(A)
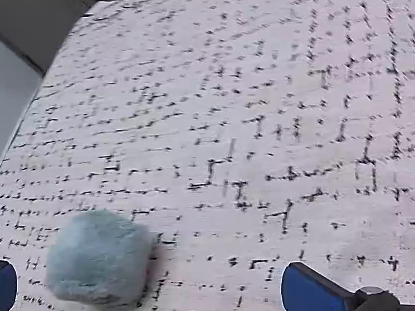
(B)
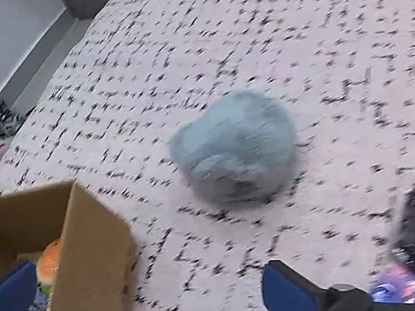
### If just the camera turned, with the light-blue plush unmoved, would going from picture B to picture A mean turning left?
no

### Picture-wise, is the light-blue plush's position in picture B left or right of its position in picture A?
right

